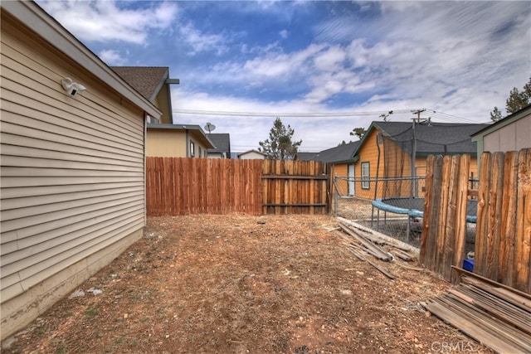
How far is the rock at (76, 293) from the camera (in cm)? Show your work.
Edges: (68, 296), (85, 293)
Physical span ≈ 19.3 cm
Apparent span = √((85 - 68)² + (296 - 293)²) = 17 px
Focal length ≈ 220 px
Depth = focal length × physical span / apparent span = 220 × 19.3 / 17 = 249.8 cm
